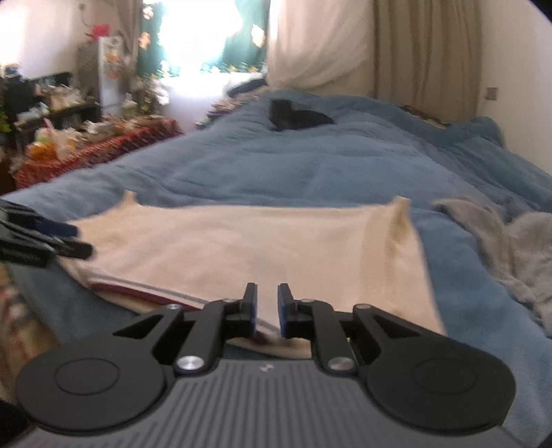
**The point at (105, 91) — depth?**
2.083 metres

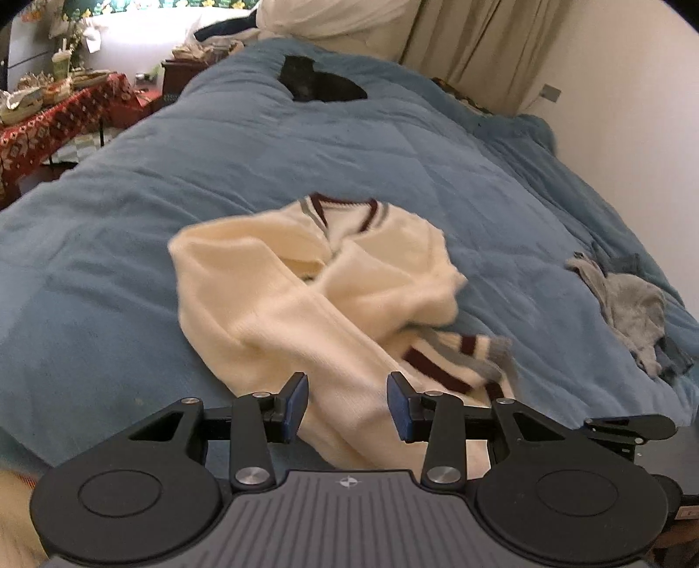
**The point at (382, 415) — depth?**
0.151 metres

